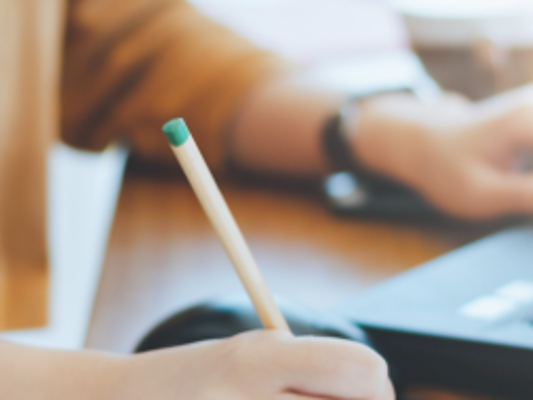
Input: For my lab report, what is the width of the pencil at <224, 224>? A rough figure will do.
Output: Roughly 8 mm
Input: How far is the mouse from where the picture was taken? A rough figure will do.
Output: Roughly 620 mm
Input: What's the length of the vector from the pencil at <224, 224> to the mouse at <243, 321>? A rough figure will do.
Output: Roughly 86 mm
